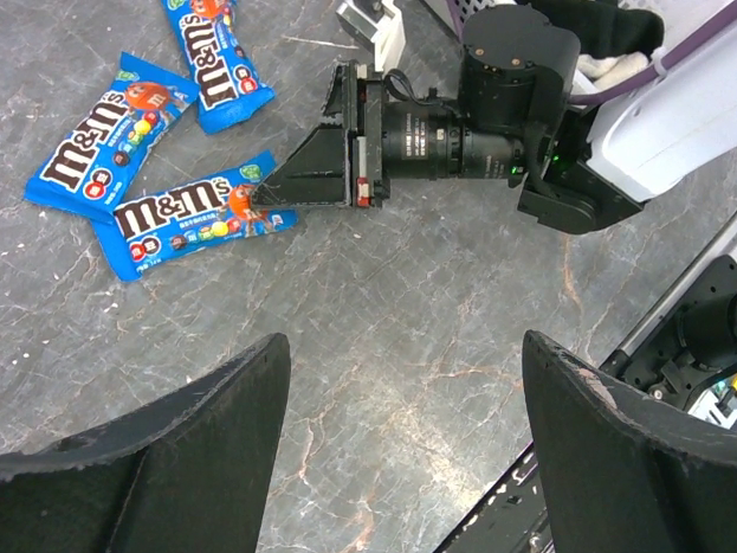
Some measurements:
The spot at pixel (331, 468) lies at roughly 0.375 metres from the camera.
The real-world distance between the spot at pixel (165, 461) and the spot at pixel (686, 513) is approximately 0.070 metres.
Weighing the spot at pixel (303, 175) against the spot at pixel (686, 513) for camera distance, the nearer is the spot at pixel (686, 513).
The estimated depth of the spot at pixel (382, 457) from the camera is 0.384 metres.
From where the picture was taken, the spot at pixel (173, 455) is about 0.078 metres away.
In this image, the depth of the spot at pixel (13, 428) is roughly 0.344 metres.
The z-distance from the camera to the spot at pixel (165, 461) is 0.076 metres.
